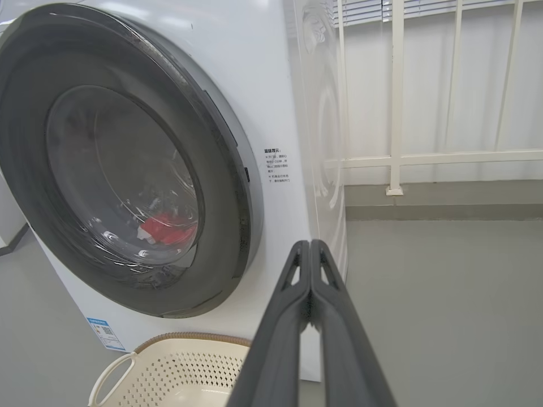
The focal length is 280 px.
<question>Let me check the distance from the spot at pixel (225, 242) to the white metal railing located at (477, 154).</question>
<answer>122.1 cm</answer>
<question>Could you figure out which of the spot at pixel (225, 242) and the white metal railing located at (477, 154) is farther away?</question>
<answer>The white metal railing located at (477, 154)</answer>
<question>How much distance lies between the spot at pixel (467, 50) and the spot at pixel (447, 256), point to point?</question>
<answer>87.3 cm</answer>
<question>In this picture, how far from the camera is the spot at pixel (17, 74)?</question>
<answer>41.0 cm</answer>
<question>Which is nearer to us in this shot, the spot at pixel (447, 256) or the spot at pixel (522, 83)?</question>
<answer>The spot at pixel (447, 256)</answer>
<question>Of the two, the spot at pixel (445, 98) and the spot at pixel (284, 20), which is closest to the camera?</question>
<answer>The spot at pixel (284, 20)</answer>
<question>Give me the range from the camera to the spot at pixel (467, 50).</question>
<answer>109.5 cm</answer>
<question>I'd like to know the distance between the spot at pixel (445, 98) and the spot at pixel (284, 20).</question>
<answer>117.8 cm</answer>
